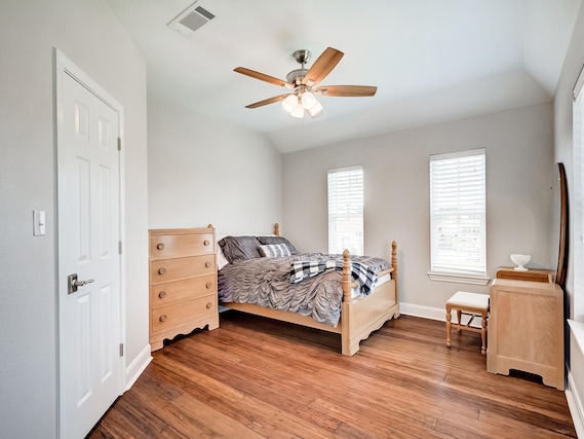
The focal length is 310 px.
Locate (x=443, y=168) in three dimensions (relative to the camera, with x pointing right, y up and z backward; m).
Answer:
(1.91, 0.64, -3.83)

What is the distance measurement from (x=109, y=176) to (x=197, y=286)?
1682 mm

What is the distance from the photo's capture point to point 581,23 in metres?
1.79

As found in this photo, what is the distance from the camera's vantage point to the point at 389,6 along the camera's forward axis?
2073mm

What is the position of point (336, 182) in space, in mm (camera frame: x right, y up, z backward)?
(685, 573, -4746)

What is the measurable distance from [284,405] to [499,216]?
304 centimetres

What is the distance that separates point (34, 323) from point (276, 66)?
261 centimetres

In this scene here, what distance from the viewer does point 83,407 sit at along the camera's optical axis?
1.76 meters

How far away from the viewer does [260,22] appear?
2.24 m

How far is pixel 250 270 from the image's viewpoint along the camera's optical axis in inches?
144

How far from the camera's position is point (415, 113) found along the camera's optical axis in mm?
3816

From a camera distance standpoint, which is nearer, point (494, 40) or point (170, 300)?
point (494, 40)

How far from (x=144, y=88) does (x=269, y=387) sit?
8.98 feet

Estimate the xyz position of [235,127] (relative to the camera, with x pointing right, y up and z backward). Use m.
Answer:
(-0.86, 1.38, -4.66)

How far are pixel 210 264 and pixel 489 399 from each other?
283 cm

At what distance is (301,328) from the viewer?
369 centimetres

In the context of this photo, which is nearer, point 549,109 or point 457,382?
point 457,382

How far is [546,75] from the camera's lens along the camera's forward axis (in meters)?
2.76

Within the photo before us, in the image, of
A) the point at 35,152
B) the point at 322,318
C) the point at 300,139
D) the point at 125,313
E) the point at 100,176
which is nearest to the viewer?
the point at 35,152

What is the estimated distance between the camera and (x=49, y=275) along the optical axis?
1506mm

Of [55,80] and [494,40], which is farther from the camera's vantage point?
[494,40]

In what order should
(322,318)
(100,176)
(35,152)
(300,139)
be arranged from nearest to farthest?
(35,152)
(100,176)
(322,318)
(300,139)

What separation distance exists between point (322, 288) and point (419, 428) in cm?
136
